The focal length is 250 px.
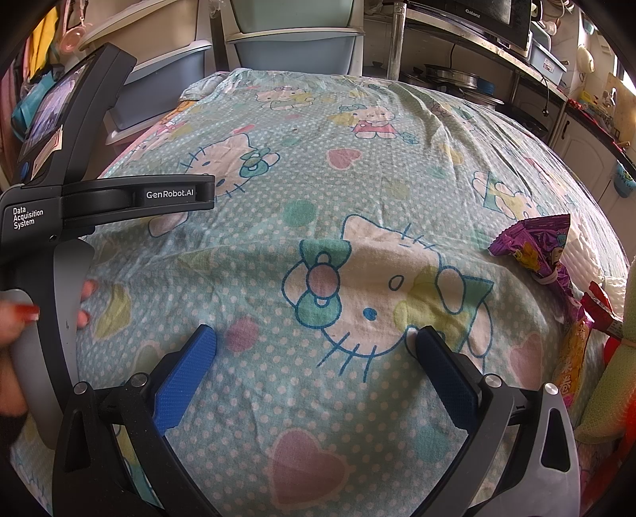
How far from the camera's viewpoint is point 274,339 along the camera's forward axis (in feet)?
0.364

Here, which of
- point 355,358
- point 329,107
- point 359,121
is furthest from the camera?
point 329,107

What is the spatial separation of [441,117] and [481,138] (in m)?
0.068

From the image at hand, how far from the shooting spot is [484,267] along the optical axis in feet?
0.395

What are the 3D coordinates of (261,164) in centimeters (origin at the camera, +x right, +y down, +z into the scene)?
(-4.6, -8.3, 19.4)

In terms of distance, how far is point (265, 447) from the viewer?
0.081 m

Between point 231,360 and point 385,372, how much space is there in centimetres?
7.2

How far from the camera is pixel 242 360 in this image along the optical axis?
0.105m

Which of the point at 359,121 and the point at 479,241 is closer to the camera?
the point at 479,241

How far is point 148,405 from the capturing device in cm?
5.6

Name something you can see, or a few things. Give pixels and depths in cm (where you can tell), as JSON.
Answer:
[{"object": "cartoon-cat cloth", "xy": [318, 159], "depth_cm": 19.7}, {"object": "crumpled purple snack wrapper", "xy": [535, 247]}, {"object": "orange wrapper", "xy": [572, 358]}]

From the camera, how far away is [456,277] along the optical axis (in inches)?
4.65

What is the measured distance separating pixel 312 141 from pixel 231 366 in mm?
204

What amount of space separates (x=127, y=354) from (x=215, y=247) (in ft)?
0.277

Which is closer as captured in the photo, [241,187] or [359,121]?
[241,187]

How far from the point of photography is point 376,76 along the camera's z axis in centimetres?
63.3

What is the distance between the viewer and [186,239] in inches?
5.74

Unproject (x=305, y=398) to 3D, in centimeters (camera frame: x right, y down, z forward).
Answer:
(-0.5, 6.0, 9.5)
